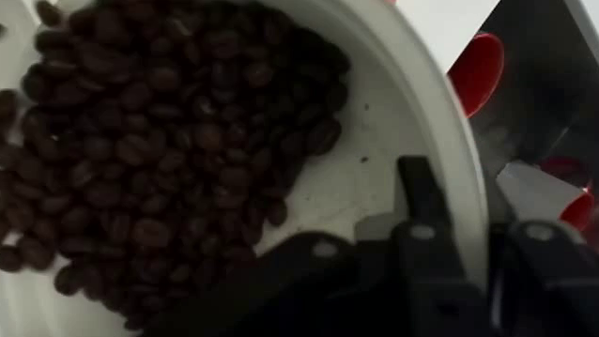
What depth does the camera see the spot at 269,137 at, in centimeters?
19.0 cm.
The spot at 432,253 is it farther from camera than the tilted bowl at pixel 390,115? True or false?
False.
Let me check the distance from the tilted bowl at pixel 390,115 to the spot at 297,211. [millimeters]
43 mm.
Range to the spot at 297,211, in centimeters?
20.0 cm.
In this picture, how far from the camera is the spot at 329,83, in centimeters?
18.2 cm.
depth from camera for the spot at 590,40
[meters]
0.553 m.
